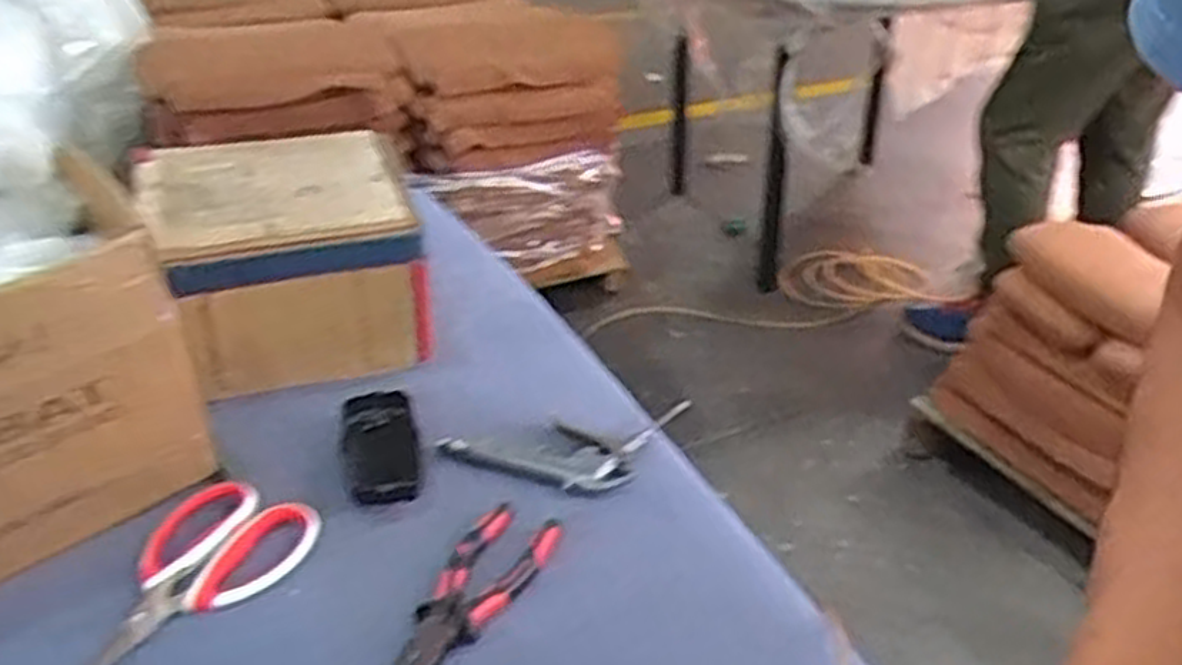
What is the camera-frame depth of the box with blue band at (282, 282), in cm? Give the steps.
Edge pixels: (160, 264), (420, 222)
Physical size parallel to the image plane ~ 22.5 cm
Size in pixels = sqrt((420 - 160)**2 + (264 - 222)**2) = 263 px
Focal length ~ 990 px
Distance from the camera = focal length * physical size / size in pixels = 990 * 22.5 / 263 = 84.7 cm
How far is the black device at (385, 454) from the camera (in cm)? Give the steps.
Edge pixels: (380, 391), (380, 505)
Physical size parallel to the image plane ~ 8.2 cm
Size in pixels = 505 - 391 = 114 px
Distance from the camera = focal length * physical size / size in pixels = 990 * 8.2 / 114 = 71.2 cm
